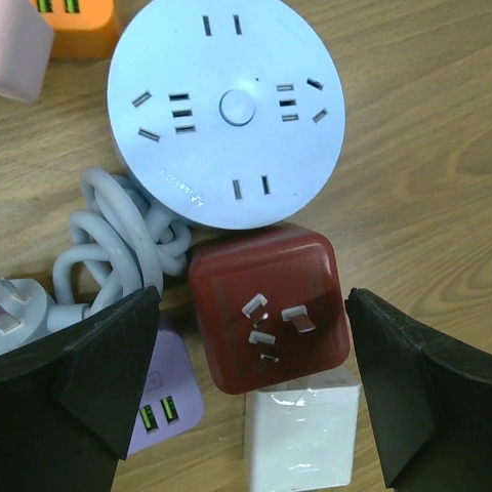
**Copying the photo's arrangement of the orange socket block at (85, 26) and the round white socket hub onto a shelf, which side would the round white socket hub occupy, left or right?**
right

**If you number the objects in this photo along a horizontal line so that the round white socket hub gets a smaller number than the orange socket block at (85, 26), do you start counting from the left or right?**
right

